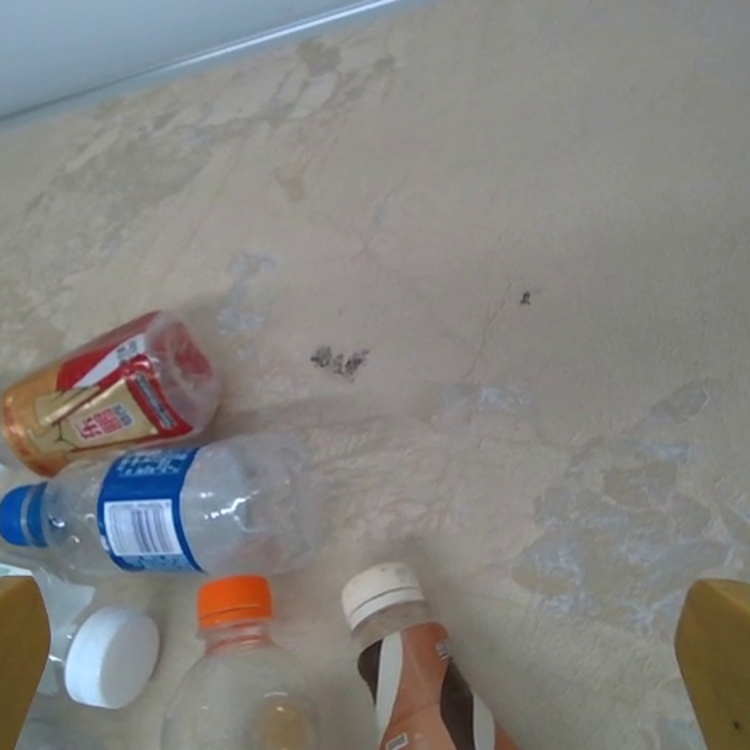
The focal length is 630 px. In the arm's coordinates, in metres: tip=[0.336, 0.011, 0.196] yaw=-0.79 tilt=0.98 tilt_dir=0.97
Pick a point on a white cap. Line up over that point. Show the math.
White cap: pixel (381, 592)
Going straight down, the gripper lands at: (488, 670)
Offset right in the picture ≈ -0.035 m
Offset up in the picture ≈ 0.027 m
Picture right, in the arm's axes = (cos(yaw), sin(yaw)) = (cos(-0.79), sin(-0.79)) = (0.704, -0.710)
Picture up, in the arm's axes = (-sin(yaw), cos(yaw)) = (0.710, 0.704)
Move = offset right × picture right + offset up × picture up = -0.035 × (0.704, -0.710) + 0.027 × (0.710, 0.704) = (-0.005, 0.044) m
New position = tip + move = (0.336, 0.011) + (-0.005, 0.044) = (0.331, 0.055) m
Length of the move = √((-0.005)² + 0.044²) = 0.044 m
Lined up to begin with (within 0.02 m)? 0.044 ≥ 0.02, so no
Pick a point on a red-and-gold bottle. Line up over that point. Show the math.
Red-and-gold bottle: pixel (104, 398)
Going straight down, the gripper lands at: (488, 670)
Offset right in the picture ≈ -0.160 m
Offset up in the picture ≈ 0.115 m
Picture right, in the arm's axes = (cos(yaw), sin(yaw)) = (cos(-0.79), sin(-0.79)) = (0.704, -0.710)
Picture up, in the arm's axes = (-sin(yaw), cos(yaw)) = (0.710, 0.704)
Move = offset right × picture right + offset up × picture up = -0.160 × (0.704, -0.710) + 0.115 × (0.710, 0.704) = (-0.031, 0.195) m
New position = tip + move = (0.336, 0.011) + (-0.031, 0.195) = (0.305, 0.206) m
Length of the move = √((-0.031)² + 0.195²) = 0.197 m
Lined up to begin with (within 0.02 m)? 0.197 ≥ 0.02, so no
